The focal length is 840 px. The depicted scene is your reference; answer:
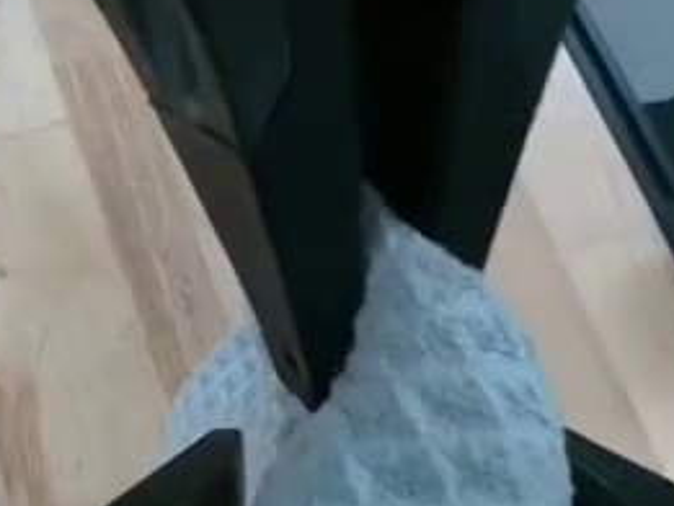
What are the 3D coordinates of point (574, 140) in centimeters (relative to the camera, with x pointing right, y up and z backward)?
(8.5, 4.0, -30.8)

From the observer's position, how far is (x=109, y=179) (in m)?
0.25

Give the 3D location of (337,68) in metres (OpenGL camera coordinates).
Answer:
(0.000, 0.015, -0.069)

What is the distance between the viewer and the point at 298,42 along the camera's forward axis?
0.218 feet

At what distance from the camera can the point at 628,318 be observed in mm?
284

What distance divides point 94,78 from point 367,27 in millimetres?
204

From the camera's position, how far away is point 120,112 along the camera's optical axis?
262 mm

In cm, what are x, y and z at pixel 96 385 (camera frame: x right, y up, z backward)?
(-6.7, -3.7, -22.7)

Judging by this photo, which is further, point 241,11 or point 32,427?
point 32,427

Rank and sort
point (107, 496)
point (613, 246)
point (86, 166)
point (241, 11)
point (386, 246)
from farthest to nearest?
1. point (613, 246)
2. point (86, 166)
3. point (107, 496)
4. point (386, 246)
5. point (241, 11)

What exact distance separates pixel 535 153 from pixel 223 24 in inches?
9.88

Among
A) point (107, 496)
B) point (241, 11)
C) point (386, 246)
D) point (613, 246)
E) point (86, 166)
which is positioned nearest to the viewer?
point (241, 11)

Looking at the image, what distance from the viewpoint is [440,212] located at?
83mm

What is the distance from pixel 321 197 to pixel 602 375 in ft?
0.72

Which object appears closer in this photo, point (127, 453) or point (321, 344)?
point (321, 344)

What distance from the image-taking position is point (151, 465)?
222mm

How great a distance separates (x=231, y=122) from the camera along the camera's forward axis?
68 mm

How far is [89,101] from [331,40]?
21.0 cm

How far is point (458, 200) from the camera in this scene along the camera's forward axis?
82mm

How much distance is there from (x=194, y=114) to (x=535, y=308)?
220 mm

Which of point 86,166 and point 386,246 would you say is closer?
point 386,246

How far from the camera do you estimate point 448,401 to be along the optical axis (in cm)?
8.1

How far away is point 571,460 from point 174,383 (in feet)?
0.52
